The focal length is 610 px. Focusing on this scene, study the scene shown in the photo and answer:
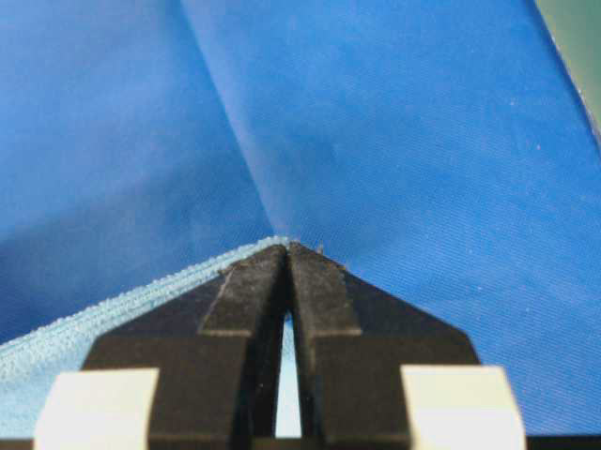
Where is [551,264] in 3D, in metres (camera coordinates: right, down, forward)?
(0.113, 0.014, 0.269)

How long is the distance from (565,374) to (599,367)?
0.052ft

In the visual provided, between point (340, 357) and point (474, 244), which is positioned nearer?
point (340, 357)

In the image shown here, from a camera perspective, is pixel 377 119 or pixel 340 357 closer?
pixel 340 357

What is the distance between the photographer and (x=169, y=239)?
253 millimetres

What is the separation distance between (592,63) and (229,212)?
0.19 meters

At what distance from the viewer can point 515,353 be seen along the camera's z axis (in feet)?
0.84

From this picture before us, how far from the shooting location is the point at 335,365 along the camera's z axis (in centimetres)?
8.0

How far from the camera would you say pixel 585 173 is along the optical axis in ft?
0.93

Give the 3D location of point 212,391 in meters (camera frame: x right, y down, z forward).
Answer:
(-0.011, 0.020, 0.078)

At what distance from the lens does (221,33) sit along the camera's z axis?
278mm

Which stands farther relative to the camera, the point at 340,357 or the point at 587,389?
the point at 587,389

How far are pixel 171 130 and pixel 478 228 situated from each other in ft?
0.46

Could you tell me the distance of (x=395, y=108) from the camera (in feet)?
0.92

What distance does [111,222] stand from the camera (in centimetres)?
25.2

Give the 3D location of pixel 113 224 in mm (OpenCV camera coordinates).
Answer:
(-76, -4, 252)

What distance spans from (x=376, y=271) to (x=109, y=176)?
119 millimetres

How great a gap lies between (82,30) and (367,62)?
129 mm

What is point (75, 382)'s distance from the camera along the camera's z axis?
7.8 centimetres

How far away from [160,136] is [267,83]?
5.4 cm

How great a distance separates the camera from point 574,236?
0.898 feet
